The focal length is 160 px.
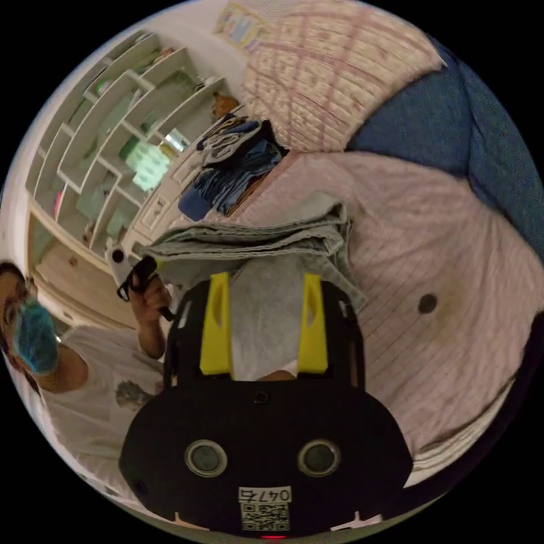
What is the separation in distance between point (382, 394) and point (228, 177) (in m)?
1.030

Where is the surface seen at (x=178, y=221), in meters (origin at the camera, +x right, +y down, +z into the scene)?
(-1.093, -0.630, 1.577)

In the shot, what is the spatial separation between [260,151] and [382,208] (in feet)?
2.301

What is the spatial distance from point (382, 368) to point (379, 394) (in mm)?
44

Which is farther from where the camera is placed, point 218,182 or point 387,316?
point 218,182

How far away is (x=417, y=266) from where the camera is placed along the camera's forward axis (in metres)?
0.217

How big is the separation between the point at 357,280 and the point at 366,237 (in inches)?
3.94

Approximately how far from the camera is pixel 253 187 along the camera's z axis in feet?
2.685

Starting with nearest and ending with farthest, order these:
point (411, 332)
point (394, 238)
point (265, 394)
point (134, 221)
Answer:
1. point (265, 394)
2. point (411, 332)
3. point (394, 238)
4. point (134, 221)

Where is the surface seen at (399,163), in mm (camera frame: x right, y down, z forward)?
(354, -319, 298)

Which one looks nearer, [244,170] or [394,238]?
[394,238]

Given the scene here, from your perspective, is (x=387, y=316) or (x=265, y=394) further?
(x=387, y=316)

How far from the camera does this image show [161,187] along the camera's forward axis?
4.097 ft

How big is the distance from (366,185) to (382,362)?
0.413 meters

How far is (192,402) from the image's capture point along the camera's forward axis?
0.136 feet

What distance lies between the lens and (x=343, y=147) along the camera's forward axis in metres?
0.425

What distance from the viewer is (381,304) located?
0.237 m

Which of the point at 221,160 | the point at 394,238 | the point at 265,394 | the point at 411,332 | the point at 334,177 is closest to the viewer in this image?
the point at 265,394

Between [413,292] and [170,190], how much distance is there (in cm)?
193.2

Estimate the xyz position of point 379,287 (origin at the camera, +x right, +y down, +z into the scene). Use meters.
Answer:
(0.188, 0.018, 0.250)

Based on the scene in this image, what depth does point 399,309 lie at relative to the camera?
0.705 ft

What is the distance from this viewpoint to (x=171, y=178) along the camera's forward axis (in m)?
1.229

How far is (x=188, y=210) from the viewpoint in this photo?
1.154m
